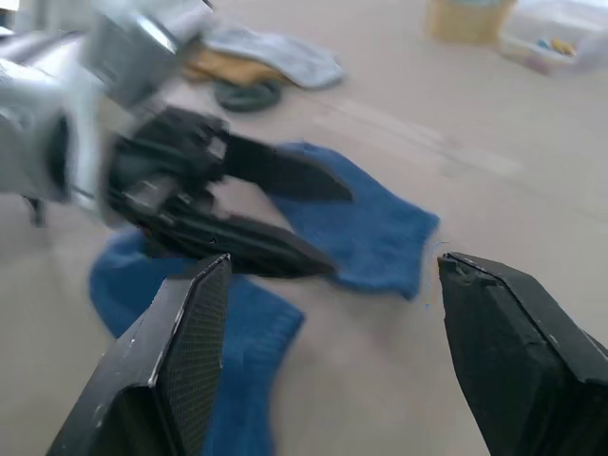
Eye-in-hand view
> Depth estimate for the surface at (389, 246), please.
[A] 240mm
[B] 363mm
A
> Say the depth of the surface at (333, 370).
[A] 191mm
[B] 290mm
A
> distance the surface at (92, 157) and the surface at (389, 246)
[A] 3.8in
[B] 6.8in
B
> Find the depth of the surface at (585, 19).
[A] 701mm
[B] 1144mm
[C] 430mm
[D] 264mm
C
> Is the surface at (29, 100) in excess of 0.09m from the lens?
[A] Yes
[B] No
A
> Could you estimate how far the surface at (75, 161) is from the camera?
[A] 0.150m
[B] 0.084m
A
